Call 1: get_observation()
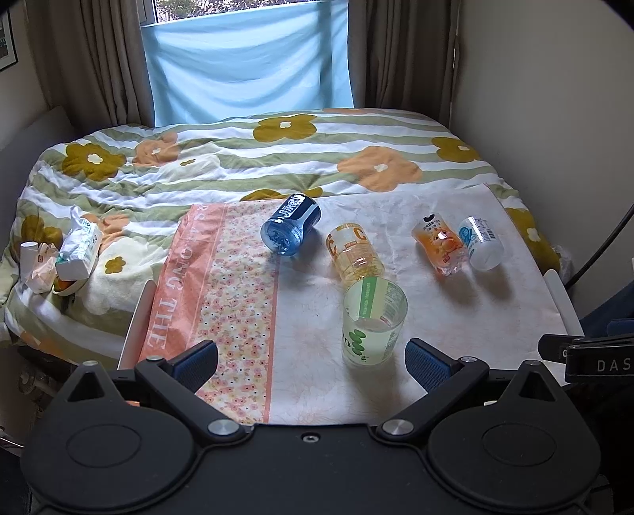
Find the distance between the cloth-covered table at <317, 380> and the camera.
About 13.0 in.
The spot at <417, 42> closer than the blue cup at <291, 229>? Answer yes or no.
No.
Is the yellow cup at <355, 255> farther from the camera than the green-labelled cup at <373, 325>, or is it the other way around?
Probably the yellow cup.
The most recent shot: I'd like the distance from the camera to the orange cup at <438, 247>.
The depth is 15.4 in.
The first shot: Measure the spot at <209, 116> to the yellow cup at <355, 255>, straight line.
Just about 60.0 in.
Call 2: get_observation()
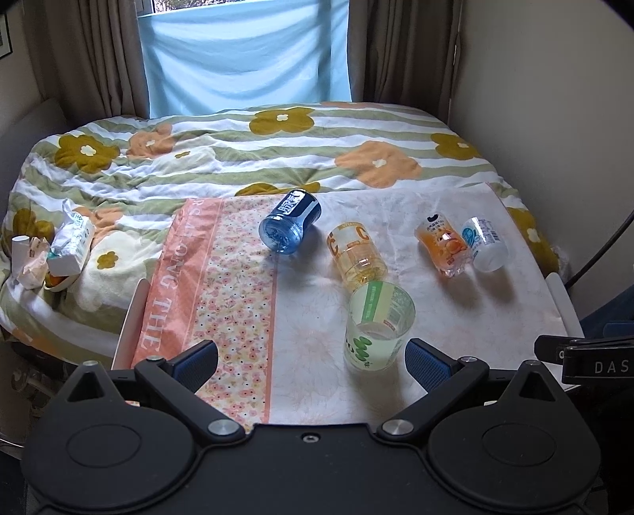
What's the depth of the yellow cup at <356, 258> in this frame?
Somewhere near 14.3 in.
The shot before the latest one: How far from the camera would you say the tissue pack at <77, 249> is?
About 23.6 in.
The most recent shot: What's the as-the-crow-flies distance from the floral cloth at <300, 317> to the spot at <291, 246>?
Estimated: 4.2 in.
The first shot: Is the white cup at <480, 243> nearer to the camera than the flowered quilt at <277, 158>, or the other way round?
The white cup is the nearer one.
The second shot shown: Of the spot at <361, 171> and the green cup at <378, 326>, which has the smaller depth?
The green cup at <378, 326> is in front.
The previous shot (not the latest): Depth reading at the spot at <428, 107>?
Roughly 53.0 in.
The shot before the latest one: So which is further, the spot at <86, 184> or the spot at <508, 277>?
The spot at <86, 184>, it's more distant.
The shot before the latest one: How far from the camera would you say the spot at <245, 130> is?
Maybe 43.9 in.
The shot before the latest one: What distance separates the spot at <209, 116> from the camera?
The depth is 56.8 in.
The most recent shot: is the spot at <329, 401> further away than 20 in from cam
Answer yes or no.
No.
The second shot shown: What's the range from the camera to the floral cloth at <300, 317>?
I'd estimate 14.7 in.
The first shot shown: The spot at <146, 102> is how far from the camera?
About 49.2 in.
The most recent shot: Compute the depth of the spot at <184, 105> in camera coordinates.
53.4 in, roughly.
